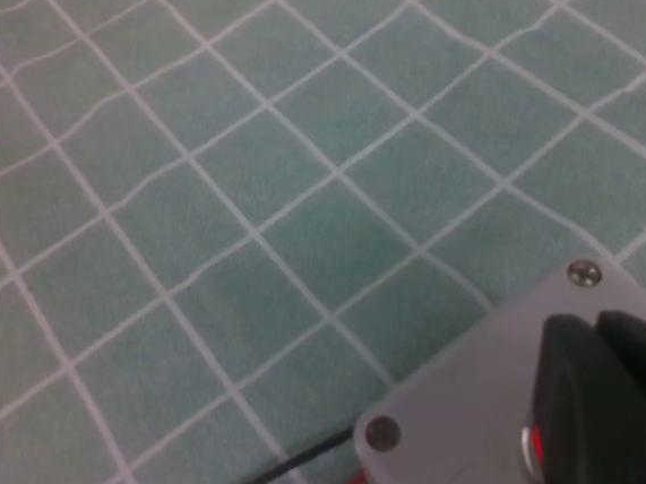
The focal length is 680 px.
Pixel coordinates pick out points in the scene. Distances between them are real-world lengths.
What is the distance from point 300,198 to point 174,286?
5.7 cm

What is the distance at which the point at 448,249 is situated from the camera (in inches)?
9.45

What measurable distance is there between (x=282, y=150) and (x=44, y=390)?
12.4 cm

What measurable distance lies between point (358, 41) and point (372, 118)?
0.045 meters

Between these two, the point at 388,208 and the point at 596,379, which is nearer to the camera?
the point at 596,379

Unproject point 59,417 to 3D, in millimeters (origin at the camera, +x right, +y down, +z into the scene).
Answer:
(-88, 59, 230)

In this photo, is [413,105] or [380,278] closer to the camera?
[380,278]

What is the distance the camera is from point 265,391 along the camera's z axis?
223 mm

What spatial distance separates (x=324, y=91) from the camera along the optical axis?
289mm

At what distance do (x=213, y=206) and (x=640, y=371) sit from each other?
0.651ft

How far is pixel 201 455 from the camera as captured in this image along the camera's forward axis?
21.6 centimetres

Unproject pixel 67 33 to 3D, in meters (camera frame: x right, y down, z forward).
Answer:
(-0.123, -0.101, 0.335)

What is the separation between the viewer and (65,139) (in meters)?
0.297

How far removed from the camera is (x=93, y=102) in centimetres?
30.7

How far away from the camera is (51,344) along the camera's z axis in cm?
24.6

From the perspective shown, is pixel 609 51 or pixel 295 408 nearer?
pixel 295 408

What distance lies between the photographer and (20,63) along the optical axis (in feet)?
1.077
